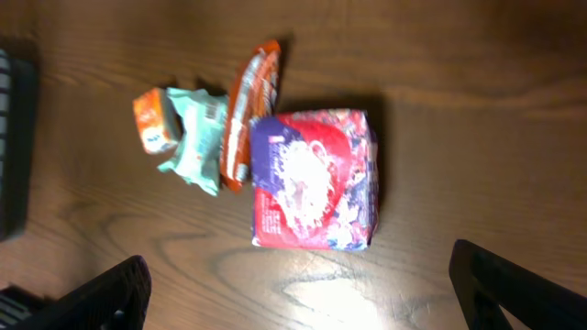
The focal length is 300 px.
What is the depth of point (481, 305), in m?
0.082
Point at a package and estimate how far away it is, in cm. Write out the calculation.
Position in the image: (315, 147)
Edges: (312, 112), (316, 248)
Size in the image = sqrt((316 - 312)**2 + (248 - 112)**2) = 136 px
Real size ~ 12.9 cm
Distance from the camera = focal length * real size / size in the image = 300 * 12.9 / 136 = 28.5 cm
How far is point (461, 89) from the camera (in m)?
0.280
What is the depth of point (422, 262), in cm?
29.7
